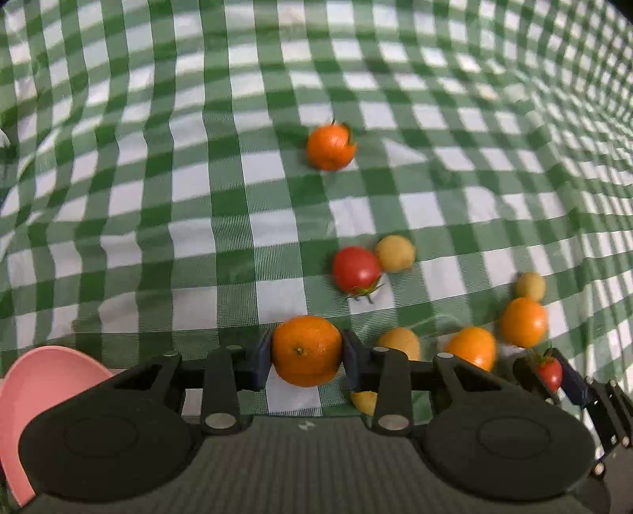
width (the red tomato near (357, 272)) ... 3.0 centimeters
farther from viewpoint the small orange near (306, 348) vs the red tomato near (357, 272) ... the red tomato
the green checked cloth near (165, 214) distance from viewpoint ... 20.2 centimeters
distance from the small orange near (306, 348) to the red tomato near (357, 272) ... 6.9 centimeters
